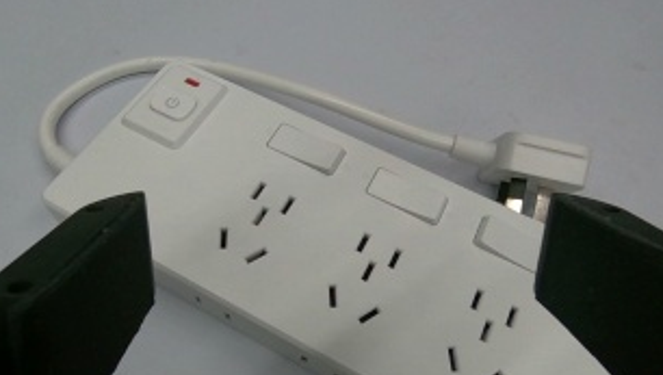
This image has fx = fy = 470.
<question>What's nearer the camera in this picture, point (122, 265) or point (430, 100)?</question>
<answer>Point (122, 265).</answer>
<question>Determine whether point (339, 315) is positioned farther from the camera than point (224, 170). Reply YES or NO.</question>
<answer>NO.</answer>
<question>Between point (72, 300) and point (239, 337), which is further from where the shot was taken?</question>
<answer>Point (239, 337).</answer>
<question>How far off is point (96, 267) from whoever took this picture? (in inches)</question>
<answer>Around 3.0 inches.</answer>
